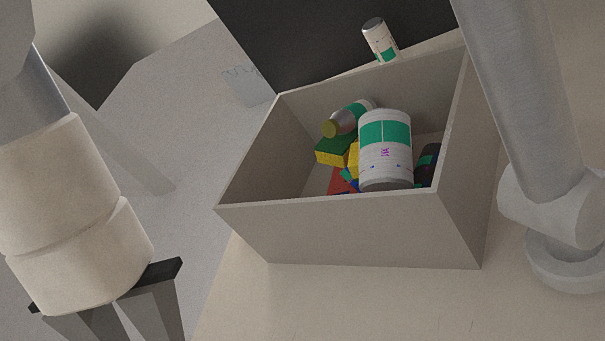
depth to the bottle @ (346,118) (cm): 77.7
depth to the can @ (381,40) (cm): 102.8
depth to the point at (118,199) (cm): 27.6
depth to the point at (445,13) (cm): 106.2
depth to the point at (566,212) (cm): 46.5
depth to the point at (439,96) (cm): 80.5
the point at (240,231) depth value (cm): 81.9
